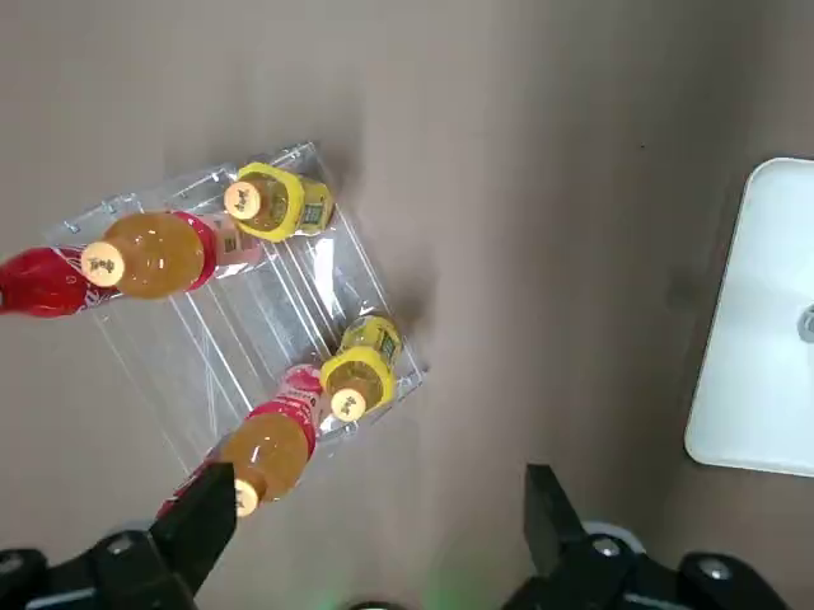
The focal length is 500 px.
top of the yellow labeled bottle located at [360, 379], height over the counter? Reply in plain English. Its top is 8.7 in up.
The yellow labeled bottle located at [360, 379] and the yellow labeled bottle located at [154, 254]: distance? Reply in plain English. About 7.4 in, straight-line.
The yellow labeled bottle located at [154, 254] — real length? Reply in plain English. Roughly 3.4 in.
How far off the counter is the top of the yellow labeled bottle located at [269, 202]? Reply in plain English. It reaches 8.7 in.
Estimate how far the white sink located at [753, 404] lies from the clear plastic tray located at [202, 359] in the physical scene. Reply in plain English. ~27.5 in
